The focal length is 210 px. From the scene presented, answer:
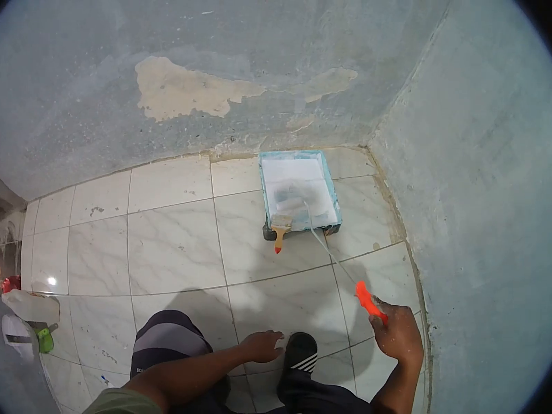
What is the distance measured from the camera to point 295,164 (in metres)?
0.887

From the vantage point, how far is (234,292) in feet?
2.307

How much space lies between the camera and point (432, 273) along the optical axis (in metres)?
0.725

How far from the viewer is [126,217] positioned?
75.3cm

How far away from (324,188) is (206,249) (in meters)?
0.517

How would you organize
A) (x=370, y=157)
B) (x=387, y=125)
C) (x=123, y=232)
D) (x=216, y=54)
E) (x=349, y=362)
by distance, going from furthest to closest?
(x=370, y=157) → (x=387, y=125) → (x=123, y=232) → (x=349, y=362) → (x=216, y=54)

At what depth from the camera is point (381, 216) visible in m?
0.889

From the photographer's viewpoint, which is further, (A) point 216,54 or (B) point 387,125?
(B) point 387,125

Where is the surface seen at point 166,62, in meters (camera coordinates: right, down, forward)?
(-0.317, -0.434, 0.464)

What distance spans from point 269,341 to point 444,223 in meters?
0.781

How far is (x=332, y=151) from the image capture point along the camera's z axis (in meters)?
0.988

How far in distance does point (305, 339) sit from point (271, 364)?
0.152 metres

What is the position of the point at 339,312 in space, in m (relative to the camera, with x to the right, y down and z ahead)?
(0.245, 0.398, 0.713)

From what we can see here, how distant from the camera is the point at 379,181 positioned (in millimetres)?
961

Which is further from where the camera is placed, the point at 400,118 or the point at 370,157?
the point at 370,157

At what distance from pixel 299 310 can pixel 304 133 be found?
74.6cm

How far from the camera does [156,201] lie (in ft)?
2.607

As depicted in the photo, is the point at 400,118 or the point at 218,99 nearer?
the point at 218,99

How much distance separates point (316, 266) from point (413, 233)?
19.57 inches

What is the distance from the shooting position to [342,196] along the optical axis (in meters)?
0.897

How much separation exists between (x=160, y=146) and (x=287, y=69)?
0.610m

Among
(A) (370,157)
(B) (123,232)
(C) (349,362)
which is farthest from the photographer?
(A) (370,157)

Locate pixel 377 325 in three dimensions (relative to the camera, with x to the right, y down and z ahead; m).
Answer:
(0.195, 0.221, 0.323)
